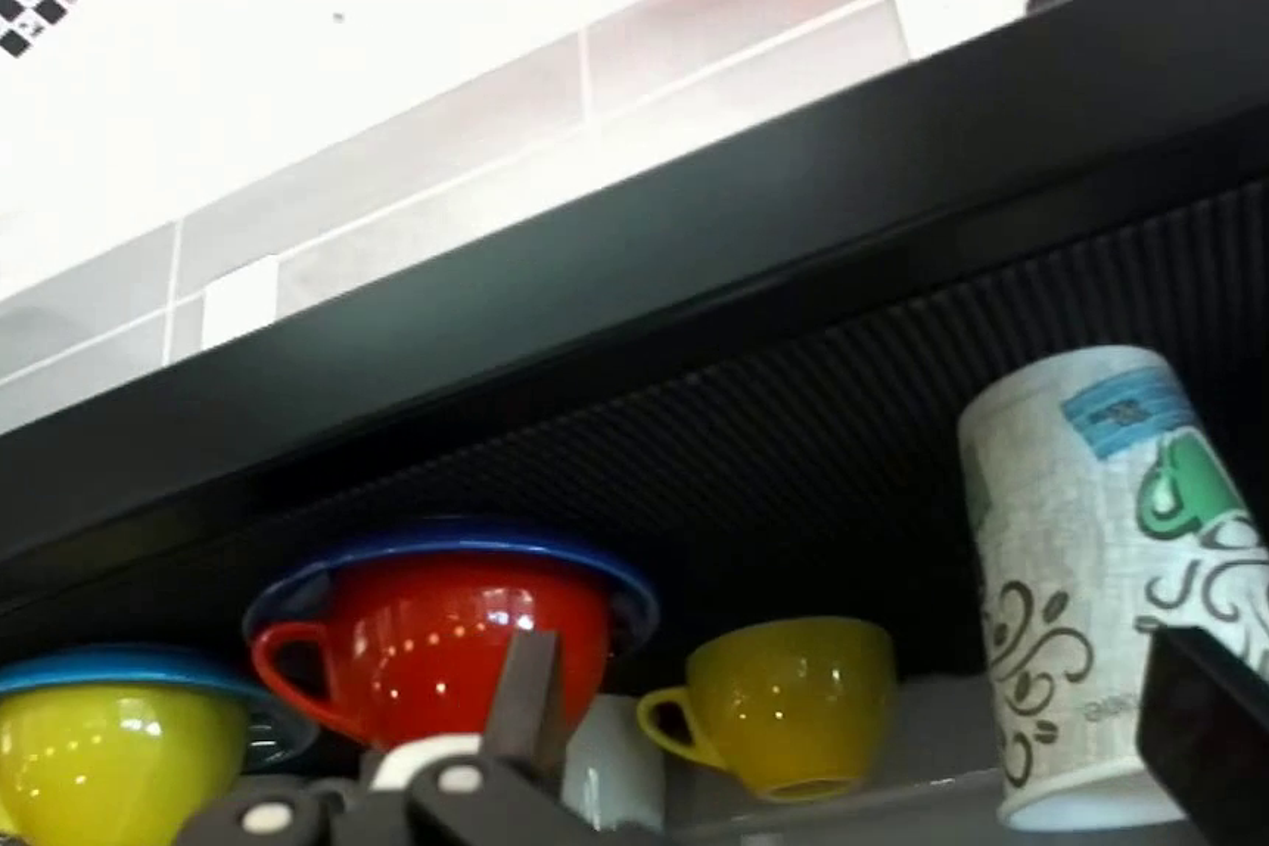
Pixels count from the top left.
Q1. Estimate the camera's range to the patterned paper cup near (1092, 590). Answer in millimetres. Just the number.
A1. 253

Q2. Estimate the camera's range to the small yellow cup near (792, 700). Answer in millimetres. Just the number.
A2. 444

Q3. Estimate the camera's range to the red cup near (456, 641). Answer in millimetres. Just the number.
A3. 323

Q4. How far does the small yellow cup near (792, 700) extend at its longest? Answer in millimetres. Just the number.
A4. 112

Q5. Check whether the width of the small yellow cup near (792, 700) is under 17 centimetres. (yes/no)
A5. Yes

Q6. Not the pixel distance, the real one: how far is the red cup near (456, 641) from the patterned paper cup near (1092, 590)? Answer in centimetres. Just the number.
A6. 18

